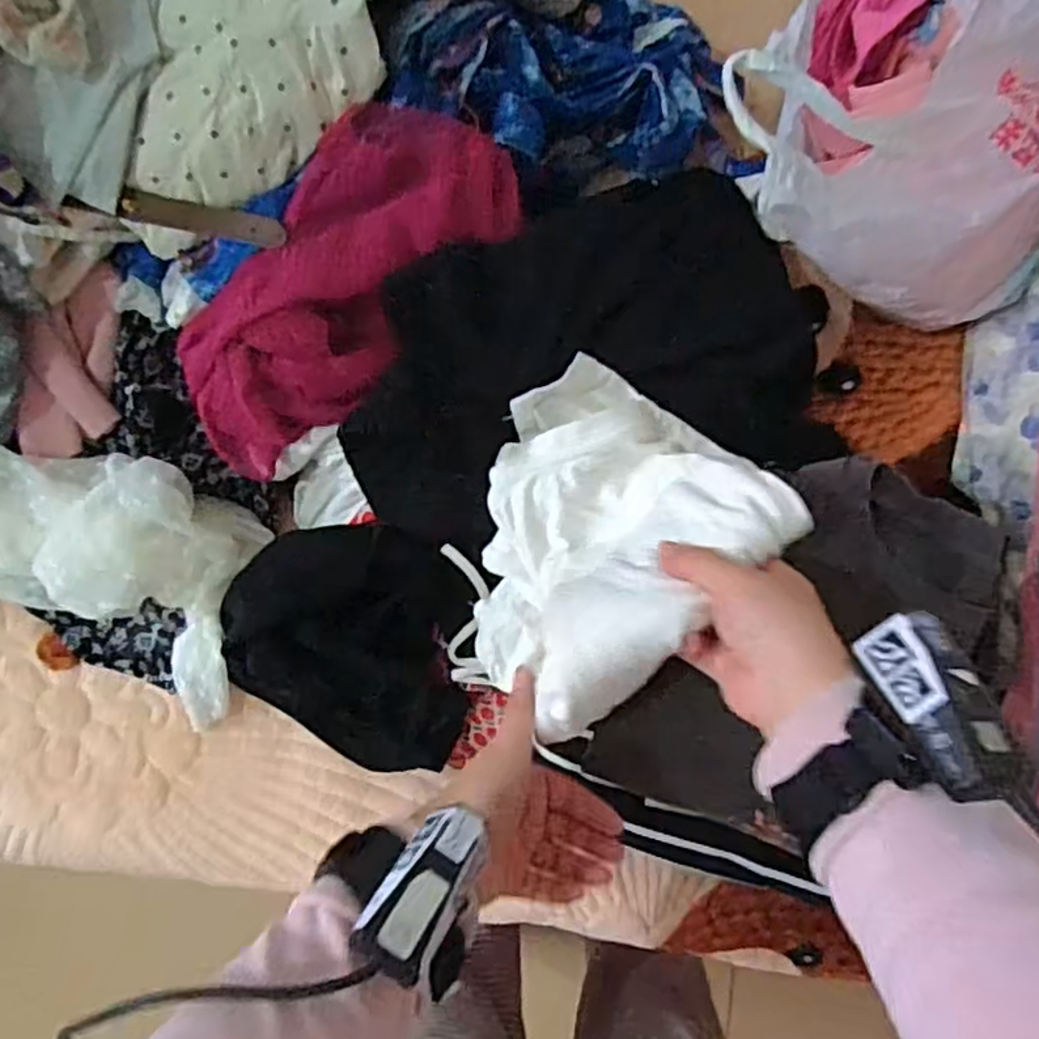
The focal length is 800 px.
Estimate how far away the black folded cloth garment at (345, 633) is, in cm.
58.2
